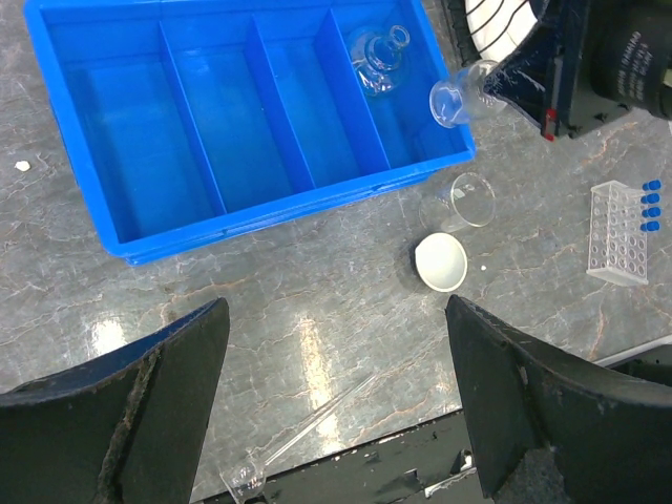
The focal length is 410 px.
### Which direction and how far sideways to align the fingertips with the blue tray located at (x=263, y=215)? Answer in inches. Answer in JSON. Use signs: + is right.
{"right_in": -2.3}

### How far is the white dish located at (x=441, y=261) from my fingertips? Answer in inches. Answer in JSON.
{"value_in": 13.1}

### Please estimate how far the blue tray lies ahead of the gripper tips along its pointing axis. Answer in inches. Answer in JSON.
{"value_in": 5.8}

